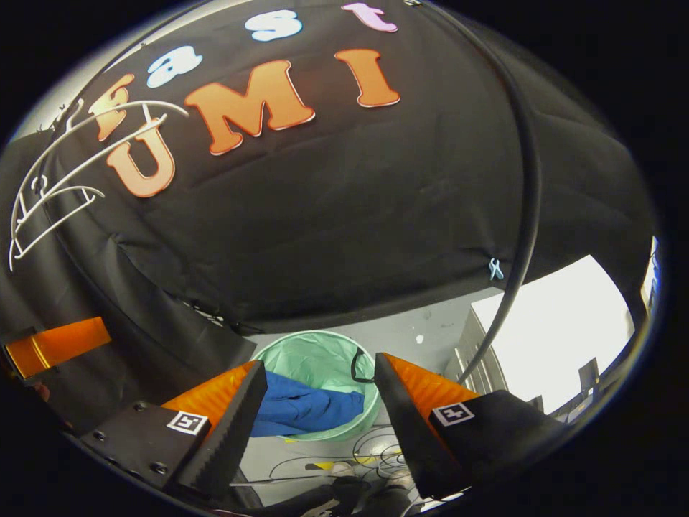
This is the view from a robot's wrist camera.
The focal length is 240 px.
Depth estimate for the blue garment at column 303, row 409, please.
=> 481 millimeters.
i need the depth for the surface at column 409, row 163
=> 752 millimeters.
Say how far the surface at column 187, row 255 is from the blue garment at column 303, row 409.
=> 831 millimeters.
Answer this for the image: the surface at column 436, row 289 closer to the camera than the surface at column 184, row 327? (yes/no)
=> No.
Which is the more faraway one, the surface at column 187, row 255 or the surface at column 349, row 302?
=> The surface at column 349, row 302.
